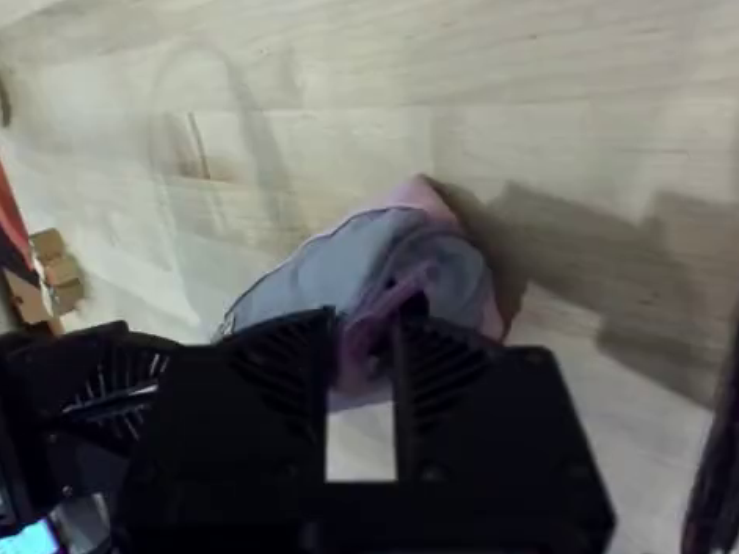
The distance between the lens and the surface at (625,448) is 234 mm.
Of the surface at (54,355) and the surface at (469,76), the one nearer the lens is the surface at (469,76).
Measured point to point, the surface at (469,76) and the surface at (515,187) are 46 mm apart.
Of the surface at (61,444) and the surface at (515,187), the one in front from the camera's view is the surface at (515,187).
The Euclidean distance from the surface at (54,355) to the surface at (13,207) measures 1035 mm.
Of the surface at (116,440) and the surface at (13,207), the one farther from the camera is the surface at (13,207).
